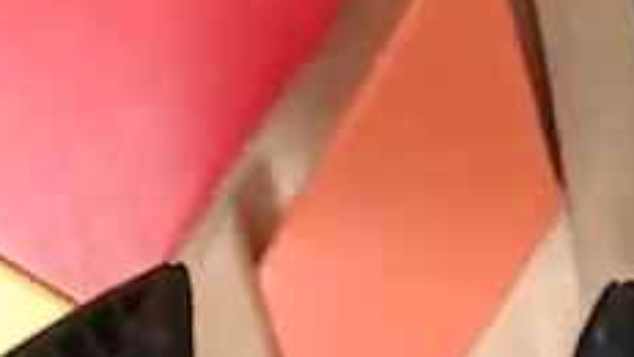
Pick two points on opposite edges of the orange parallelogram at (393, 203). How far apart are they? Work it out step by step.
True span ≈ 2.6 cm
Opposite edges: (319, 160), (518, 276)
Span in pixels = √((518 − 319)² + (276 − 160)²) = 230 px
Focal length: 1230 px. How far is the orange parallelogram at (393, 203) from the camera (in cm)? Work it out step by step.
Depth = focal length × true span / span in pixels = 1230 × 2.6 / 230 = 13.9 cm
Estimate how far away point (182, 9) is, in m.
0.132
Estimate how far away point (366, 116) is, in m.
0.133
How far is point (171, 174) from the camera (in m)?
0.137
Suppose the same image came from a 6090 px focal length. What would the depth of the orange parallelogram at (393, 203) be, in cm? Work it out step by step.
Depth = focal length × true span / span in pixels = 6090 × 2.6 / 230 = 68.8 cm
